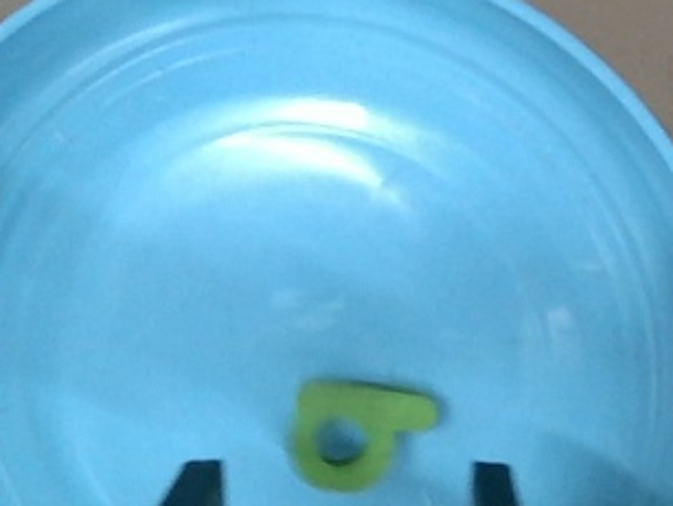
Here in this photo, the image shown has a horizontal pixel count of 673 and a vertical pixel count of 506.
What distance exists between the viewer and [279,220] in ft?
0.638

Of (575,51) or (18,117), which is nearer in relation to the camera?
(575,51)

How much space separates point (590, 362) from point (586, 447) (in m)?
0.020

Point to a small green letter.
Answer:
[354,434]

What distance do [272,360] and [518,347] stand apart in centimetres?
5.7

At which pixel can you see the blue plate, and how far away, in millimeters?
(20, 299), 205 millimeters

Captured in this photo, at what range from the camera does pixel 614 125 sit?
0.167m

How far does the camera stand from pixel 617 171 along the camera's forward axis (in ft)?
0.561

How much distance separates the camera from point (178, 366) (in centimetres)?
20.4

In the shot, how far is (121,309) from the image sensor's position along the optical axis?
0.204 meters

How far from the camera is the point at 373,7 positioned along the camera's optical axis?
6.88 inches

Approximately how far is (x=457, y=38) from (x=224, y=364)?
9.2 centimetres

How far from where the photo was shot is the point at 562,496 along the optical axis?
0.194 m

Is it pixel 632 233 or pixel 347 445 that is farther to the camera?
pixel 347 445

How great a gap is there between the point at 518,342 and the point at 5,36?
12.8 centimetres

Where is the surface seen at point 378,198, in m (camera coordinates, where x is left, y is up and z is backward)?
(-0.009, 0.012, -0.190)

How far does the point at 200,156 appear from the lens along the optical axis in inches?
7.64

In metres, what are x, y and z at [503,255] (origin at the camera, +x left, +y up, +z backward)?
(-0.037, 0.000, -0.186)

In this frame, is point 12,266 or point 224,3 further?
point 12,266
